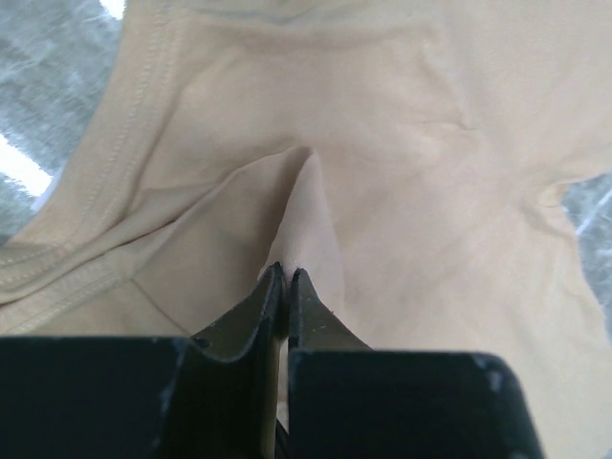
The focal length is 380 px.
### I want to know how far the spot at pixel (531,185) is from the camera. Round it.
It's 27 cm away.

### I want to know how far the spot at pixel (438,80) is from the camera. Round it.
It's 21 cm away.

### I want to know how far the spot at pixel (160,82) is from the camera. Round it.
It's 16 cm away.

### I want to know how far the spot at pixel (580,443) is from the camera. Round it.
It's 44 cm away.

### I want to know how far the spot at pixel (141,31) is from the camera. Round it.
It's 15 cm away.

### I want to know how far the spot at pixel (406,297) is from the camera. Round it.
It's 26 cm away.

